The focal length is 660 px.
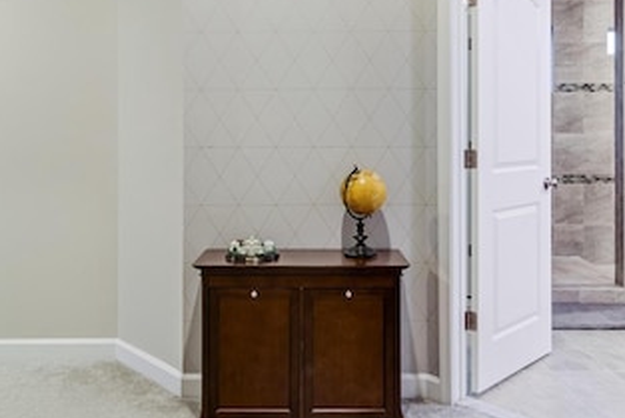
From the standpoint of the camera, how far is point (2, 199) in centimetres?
368

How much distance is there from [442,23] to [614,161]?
10.2 ft

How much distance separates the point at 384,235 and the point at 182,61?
1.28 meters

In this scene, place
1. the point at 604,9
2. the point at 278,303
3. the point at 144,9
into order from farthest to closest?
the point at 604,9 → the point at 144,9 → the point at 278,303

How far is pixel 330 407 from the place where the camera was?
2.88 metres

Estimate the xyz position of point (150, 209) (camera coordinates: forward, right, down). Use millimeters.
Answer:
(3444, -842, -9)

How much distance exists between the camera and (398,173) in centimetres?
315

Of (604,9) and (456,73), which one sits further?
(604,9)

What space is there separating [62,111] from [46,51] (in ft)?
1.13

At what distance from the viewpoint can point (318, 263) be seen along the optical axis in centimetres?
288

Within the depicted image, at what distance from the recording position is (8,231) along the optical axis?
3700 millimetres

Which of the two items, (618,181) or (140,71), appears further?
(618,181)

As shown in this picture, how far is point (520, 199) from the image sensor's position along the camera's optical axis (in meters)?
3.44

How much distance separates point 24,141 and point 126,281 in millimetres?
968

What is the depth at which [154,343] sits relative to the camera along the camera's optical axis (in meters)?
3.48

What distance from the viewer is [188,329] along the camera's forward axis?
10.7 ft

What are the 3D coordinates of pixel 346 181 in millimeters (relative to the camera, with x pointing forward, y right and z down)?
(2990, 154, -134)

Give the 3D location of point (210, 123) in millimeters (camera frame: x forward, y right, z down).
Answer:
(3135, -489, -418)

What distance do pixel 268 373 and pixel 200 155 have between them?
105 centimetres

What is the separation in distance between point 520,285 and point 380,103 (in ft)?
4.03

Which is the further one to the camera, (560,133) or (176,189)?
(560,133)

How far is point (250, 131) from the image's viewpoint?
3.14 meters

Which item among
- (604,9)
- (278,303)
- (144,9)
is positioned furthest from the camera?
(604,9)
